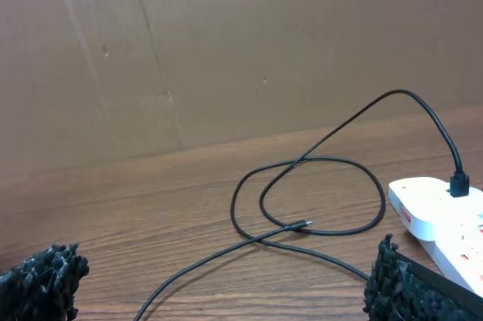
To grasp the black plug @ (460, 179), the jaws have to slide right.
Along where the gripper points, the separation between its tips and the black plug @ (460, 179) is 16.7 centimetres.
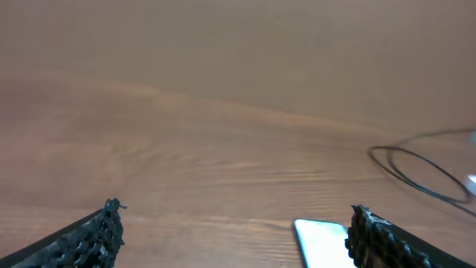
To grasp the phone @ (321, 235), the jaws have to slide right.
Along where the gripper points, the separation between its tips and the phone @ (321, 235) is 15.1 centimetres.
